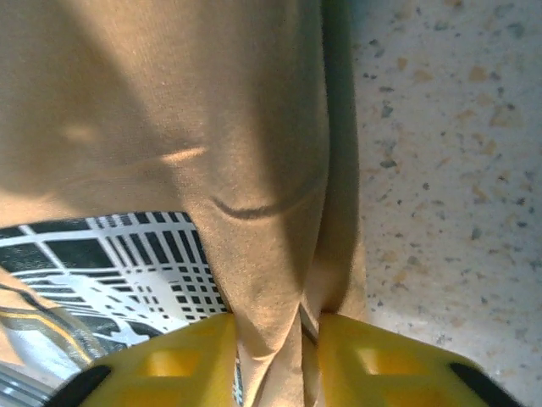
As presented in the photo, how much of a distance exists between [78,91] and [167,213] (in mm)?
33

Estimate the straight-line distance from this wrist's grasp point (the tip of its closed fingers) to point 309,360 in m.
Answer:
0.019

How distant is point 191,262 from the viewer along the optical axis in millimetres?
89

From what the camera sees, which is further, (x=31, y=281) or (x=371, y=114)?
(x=31, y=281)

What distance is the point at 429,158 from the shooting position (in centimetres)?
6.9

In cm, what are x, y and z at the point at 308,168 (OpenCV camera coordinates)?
(0.8, -0.8, 7.2)

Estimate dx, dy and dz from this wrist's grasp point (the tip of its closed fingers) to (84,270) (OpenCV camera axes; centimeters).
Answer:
(-5.6, -1.6, 0.2)

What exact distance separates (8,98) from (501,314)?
128 mm

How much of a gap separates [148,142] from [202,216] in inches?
0.82

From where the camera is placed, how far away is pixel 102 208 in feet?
0.273

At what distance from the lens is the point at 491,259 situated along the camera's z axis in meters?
0.076

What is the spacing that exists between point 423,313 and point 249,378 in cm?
5.6

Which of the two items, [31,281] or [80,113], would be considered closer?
[80,113]

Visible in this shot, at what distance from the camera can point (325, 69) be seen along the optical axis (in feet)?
0.214

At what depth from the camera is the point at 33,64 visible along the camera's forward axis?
0.069m

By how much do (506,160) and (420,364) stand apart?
0.043m

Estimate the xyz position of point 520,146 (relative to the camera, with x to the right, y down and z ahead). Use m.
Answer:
(0.047, -0.012, 0.062)

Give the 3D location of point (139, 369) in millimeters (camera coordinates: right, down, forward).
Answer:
(-26, 31, 64)

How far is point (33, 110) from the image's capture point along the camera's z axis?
7.4cm

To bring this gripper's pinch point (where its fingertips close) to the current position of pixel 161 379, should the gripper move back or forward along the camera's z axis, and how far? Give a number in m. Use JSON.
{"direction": "back", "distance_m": 0.034}

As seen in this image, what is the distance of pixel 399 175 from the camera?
0.073m

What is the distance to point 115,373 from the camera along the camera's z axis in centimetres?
6.1

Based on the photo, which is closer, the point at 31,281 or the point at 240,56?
the point at 240,56

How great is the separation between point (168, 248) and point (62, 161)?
0.108 ft

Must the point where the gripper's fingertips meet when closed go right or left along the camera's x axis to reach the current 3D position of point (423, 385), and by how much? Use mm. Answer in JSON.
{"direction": "right", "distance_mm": 25}
